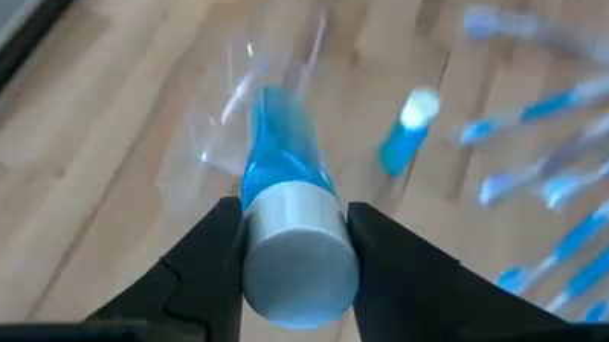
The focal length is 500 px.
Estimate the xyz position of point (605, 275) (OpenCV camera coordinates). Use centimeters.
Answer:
(22.4, 7.8, 40.3)

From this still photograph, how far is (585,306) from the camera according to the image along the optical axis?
39.2cm

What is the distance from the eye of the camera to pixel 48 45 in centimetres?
42.7

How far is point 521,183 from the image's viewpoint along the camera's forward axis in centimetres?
42.4

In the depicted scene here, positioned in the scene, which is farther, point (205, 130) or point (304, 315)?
point (205, 130)

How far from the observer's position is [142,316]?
0.195 feet

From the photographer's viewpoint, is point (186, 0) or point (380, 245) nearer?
point (380, 245)

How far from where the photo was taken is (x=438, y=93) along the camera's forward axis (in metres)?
0.451

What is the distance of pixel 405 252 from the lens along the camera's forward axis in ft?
0.273

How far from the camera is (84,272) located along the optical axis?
361 mm

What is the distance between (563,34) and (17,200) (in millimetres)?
512

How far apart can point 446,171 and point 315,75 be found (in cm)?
13.9

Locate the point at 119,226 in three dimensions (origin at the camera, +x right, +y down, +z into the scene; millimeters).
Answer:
(-145, 44, 376)

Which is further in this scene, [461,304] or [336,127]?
[336,127]

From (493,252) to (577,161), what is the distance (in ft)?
0.370

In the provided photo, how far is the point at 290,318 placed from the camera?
0.291 feet

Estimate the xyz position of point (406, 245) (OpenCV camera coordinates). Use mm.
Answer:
(17, 12, 86)

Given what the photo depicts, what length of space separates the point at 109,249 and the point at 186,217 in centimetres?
6.4

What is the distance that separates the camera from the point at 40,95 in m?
0.409

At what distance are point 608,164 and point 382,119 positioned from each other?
187mm

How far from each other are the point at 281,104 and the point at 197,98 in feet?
0.953
